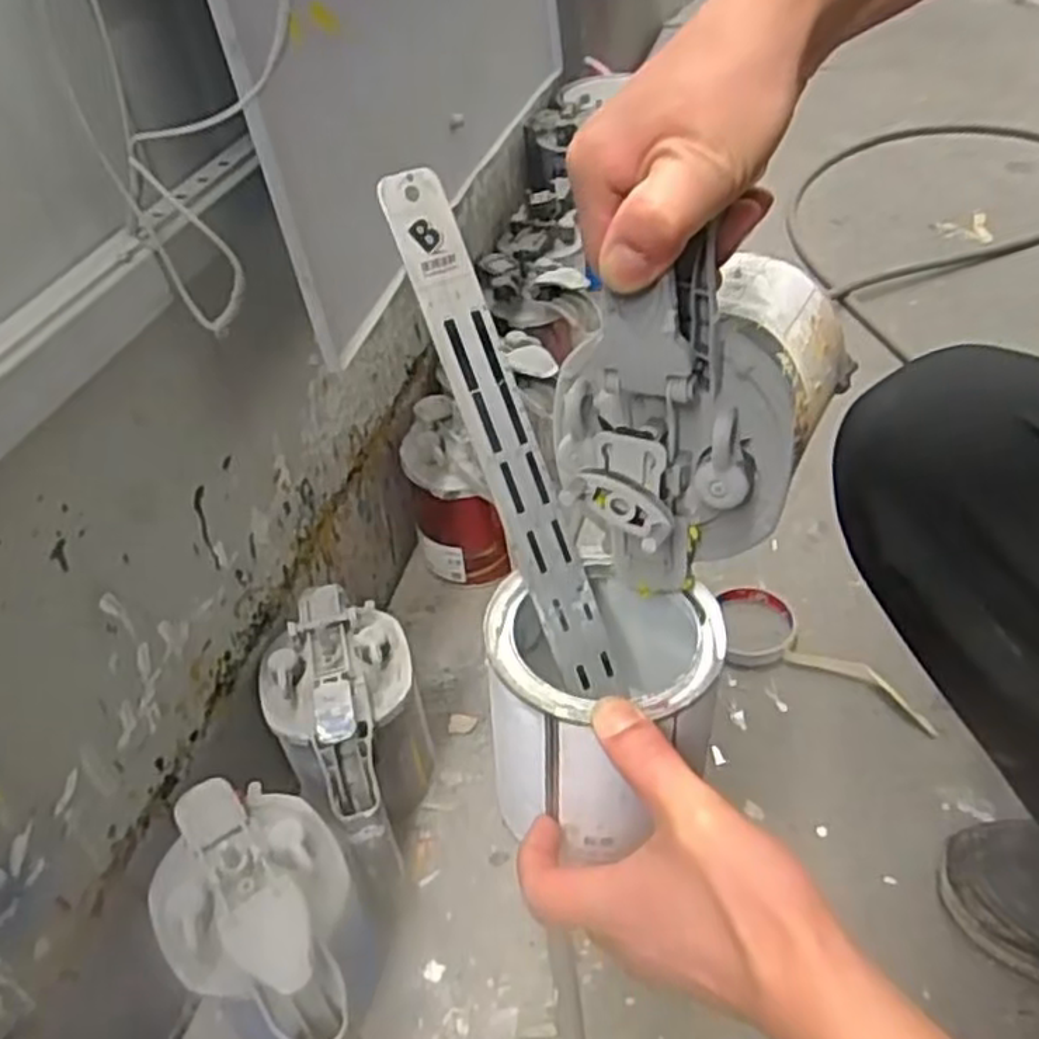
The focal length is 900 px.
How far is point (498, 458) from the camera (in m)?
0.425
